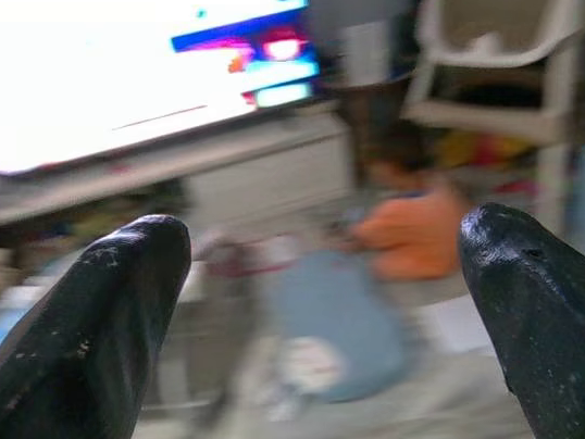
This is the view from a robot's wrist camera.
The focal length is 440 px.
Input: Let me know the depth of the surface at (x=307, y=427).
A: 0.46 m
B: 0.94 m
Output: B
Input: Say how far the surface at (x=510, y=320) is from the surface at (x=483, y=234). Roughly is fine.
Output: 0.02 m.
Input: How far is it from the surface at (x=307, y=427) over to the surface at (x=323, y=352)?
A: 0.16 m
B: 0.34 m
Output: A
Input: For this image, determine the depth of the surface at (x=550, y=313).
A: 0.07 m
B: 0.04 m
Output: A
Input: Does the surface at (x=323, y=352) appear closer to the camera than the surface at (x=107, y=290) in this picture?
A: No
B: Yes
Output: A
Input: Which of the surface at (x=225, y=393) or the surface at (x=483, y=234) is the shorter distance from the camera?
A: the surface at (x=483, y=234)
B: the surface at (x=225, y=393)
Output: A
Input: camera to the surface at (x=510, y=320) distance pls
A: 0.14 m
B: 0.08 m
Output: B
